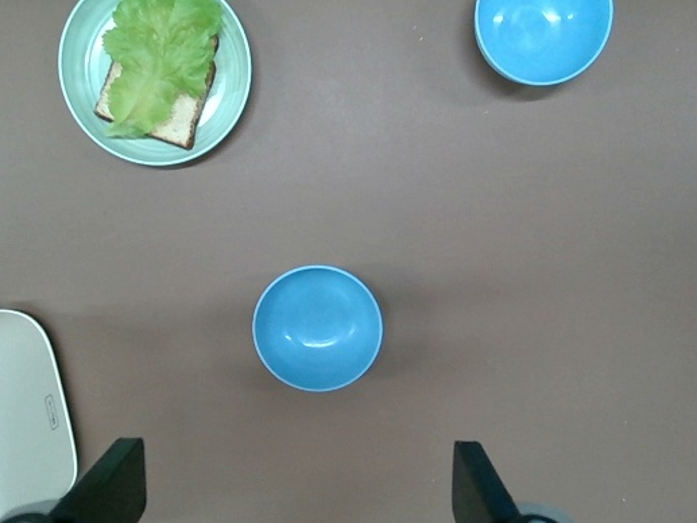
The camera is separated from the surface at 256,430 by 61.0 cm.
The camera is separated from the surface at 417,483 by 62.3 cm.
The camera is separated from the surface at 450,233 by 58.0 cm.
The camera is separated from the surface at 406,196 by 57.3 cm.
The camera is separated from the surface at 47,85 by 54.6 cm.
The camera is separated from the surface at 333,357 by 57.6 cm.
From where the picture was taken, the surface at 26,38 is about 53.9 cm away.
